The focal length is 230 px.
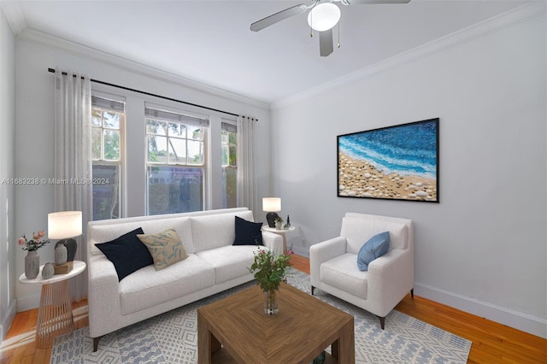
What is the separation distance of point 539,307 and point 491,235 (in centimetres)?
67

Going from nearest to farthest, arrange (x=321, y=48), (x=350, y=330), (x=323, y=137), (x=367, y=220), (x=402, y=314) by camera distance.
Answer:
(x=350, y=330), (x=321, y=48), (x=402, y=314), (x=367, y=220), (x=323, y=137)

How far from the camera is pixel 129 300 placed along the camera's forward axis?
197 centimetres

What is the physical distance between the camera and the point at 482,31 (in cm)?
230

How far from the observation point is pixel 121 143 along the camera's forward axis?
311cm

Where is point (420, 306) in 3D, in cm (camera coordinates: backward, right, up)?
(-253, 164, -139)

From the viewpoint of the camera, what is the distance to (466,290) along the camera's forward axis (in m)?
2.44

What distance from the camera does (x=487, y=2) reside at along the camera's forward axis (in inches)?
79.4

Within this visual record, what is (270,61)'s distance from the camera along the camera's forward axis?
298 cm

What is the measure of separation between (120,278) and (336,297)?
229 centimetres

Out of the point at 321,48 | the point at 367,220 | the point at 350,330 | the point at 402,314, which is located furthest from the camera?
the point at 367,220

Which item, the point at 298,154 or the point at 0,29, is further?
the point at 298,154

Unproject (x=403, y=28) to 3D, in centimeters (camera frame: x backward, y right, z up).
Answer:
(-235, 135, 159)

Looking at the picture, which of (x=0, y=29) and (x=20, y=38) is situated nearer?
(x=0, y=29)

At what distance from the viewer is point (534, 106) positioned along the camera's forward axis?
2068 millimetres

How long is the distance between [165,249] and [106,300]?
66 cm

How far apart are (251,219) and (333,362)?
229 centimetres

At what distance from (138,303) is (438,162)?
339cm

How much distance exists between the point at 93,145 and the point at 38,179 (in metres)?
0.66

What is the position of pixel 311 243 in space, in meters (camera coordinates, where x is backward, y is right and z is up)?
(-4.00, 0.67, -1.09)

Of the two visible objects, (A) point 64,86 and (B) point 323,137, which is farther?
(B) point 323,137

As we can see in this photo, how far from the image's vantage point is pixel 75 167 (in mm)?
2625

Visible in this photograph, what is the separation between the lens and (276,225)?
12.0 ft
